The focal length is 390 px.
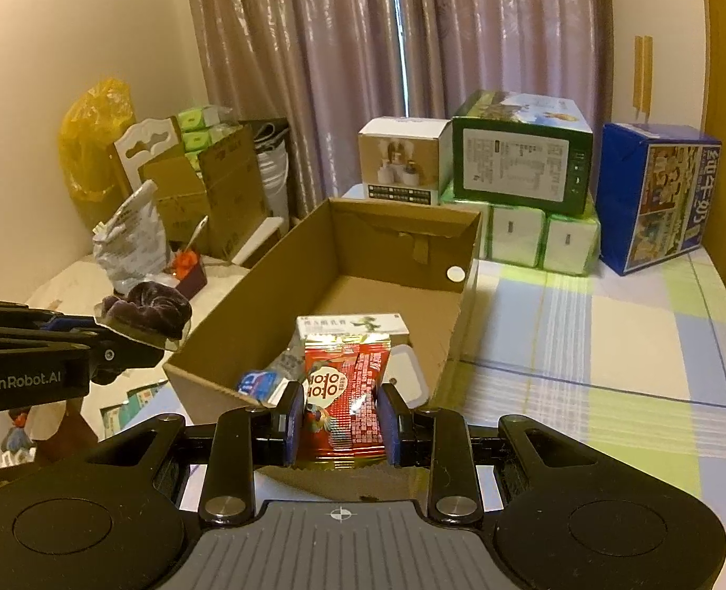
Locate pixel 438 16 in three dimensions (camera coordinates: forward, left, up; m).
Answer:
(1.240, -0.312, 1.081)

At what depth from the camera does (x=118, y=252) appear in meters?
1.061

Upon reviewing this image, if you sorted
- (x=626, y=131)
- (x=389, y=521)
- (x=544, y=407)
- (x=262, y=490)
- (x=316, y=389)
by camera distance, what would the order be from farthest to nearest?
(x=626, y=131), (x=544, y=407), (x=262, y=490), (x=316, y=389), (x=389, y=521)

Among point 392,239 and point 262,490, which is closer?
point 262,490

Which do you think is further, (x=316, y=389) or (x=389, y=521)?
(x=316, y=389)

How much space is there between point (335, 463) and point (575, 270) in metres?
0.565

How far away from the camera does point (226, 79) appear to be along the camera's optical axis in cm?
174.2

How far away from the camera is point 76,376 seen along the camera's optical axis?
113mm

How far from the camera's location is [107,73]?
129.7 centimetres

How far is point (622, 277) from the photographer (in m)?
0.554

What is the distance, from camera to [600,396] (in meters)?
0.391

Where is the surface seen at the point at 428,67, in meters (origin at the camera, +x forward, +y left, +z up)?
(1.371, -0.271, 0.899)

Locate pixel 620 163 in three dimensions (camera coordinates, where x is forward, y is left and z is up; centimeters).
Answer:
(48.8, -39.7, 20.1)

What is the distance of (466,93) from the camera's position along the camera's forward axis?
1.394m

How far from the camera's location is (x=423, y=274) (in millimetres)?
561

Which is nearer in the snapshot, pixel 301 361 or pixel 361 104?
pixel 301 361

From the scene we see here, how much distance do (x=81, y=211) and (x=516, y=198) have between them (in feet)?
5.512

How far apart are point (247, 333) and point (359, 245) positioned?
0.756 feet

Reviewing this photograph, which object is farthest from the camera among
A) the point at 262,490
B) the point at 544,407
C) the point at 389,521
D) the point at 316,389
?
the point at 544,407

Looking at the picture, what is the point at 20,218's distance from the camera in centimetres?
111.4

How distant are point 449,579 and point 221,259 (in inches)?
52.12

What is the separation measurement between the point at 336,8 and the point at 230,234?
1061 mm

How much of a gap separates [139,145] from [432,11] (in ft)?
4.137
